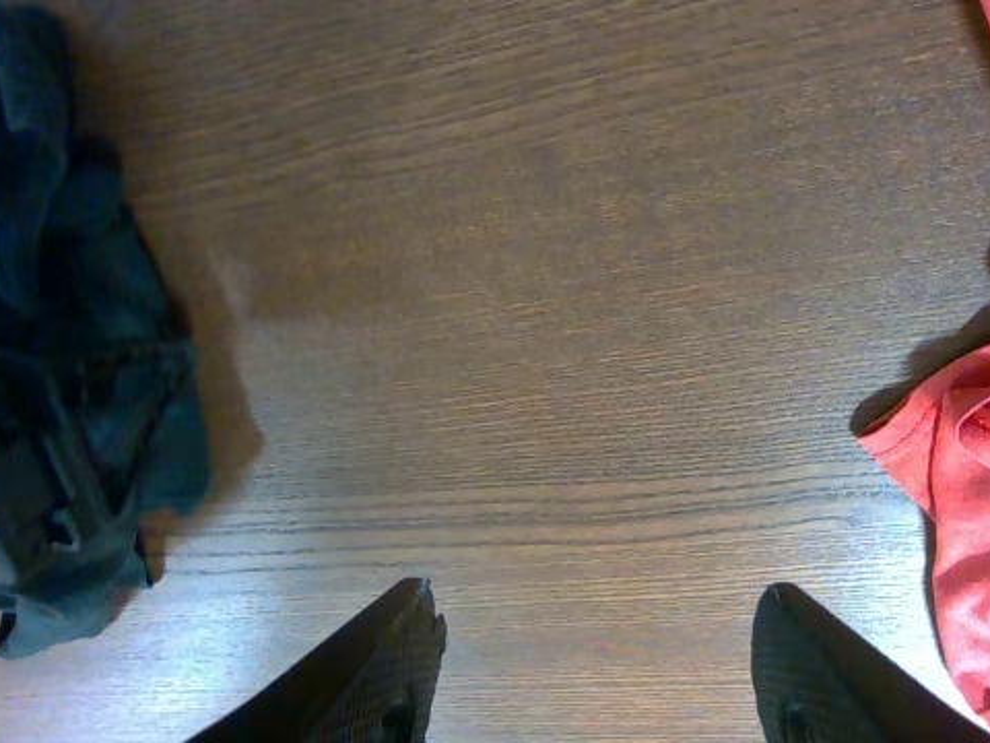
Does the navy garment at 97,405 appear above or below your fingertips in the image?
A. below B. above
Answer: B
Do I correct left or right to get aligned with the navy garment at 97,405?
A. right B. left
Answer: B
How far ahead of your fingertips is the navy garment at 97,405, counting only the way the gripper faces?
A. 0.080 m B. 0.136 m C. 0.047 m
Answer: B
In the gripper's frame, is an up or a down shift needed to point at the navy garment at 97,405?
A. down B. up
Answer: A
